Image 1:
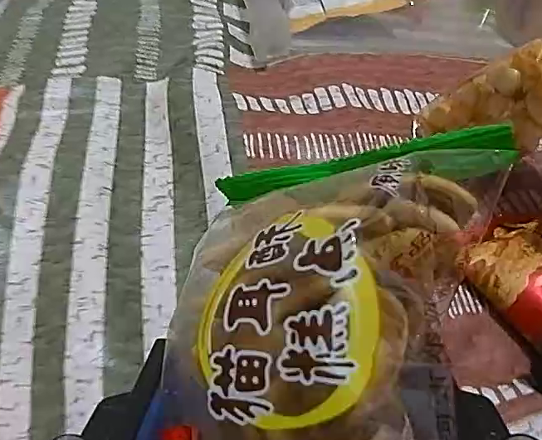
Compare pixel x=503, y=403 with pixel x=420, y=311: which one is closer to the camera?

Pixel x=420, y=311.

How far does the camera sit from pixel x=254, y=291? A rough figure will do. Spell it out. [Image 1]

Three inches.

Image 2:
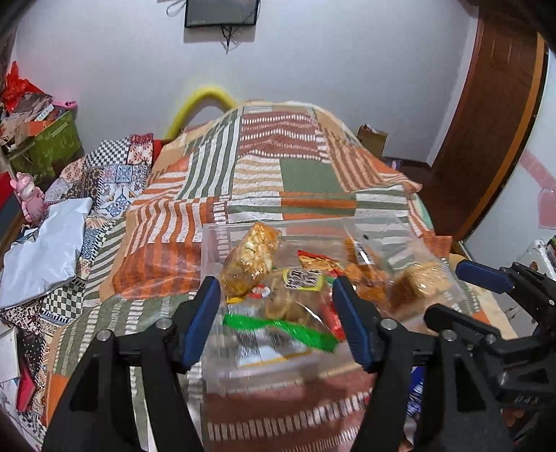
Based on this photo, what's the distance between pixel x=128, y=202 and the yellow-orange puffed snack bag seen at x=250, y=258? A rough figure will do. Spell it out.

Twenty-seven inches.

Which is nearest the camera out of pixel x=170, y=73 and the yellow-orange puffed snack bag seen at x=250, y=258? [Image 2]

The yellow-orange puffed snack bag seen at x=250, y=258.

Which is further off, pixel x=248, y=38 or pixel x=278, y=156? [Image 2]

Pixel x=248, y=38.

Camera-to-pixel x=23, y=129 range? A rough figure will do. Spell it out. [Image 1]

Eight inches.

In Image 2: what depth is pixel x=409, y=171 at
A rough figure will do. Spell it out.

Seventy-two inches.

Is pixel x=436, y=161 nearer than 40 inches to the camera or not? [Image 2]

No.

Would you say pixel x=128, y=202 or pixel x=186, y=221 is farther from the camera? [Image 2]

Pixel x=128, y=202.

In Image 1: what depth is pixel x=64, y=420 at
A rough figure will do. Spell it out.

Five inches.

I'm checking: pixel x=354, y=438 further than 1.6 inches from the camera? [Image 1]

Yes.

